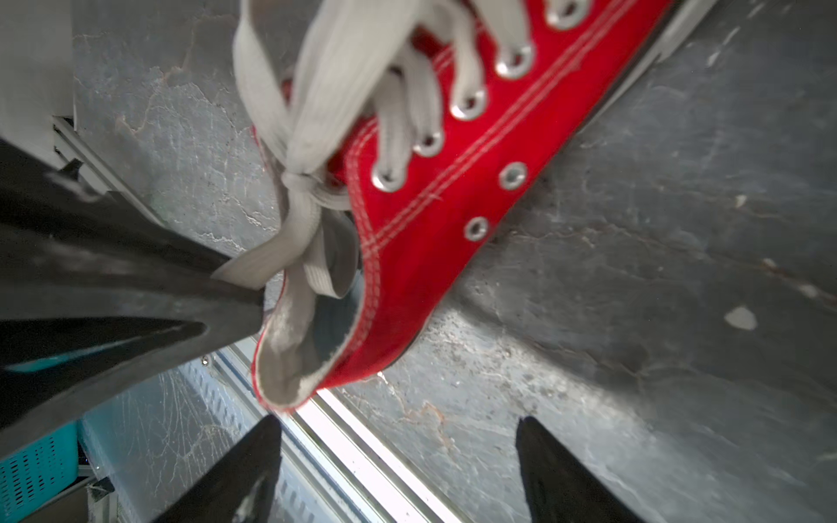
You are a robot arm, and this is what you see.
**What's the distance to the shoe at (431, 99) from the camera position?**
7.7 centimetres

**wrist camera vertical offset from the gripper's centerline to the shoe at (431, 99)**
up by 8.9 centimetres

**lateral offset of the shoe at (431, 99) from the gripper fingers?**
right by 0.7 centimetres

